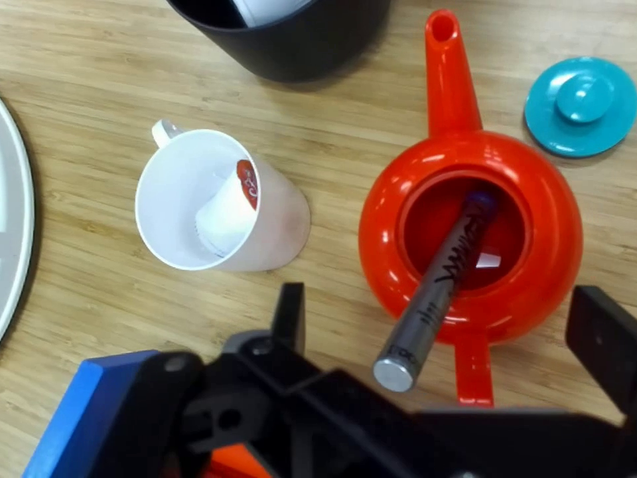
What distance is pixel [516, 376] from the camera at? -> 10.4 inches.
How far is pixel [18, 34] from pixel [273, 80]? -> 9.9 inches.
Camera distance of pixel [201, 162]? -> 10.8 inches.
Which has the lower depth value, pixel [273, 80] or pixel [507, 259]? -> Pixel [507, 259].
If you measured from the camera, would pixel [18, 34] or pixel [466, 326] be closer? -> Pixel [466, 326].
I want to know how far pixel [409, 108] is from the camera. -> 12.0 inches.
